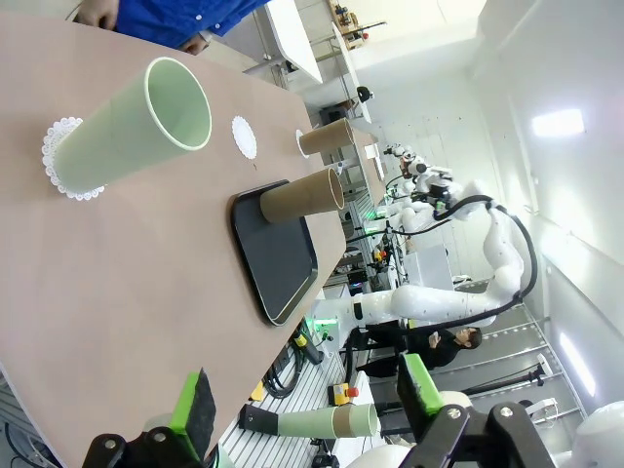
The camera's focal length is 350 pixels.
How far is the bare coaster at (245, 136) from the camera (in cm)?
75.2
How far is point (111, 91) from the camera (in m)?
0.377
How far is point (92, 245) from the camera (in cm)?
32.6
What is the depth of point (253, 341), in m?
0.593
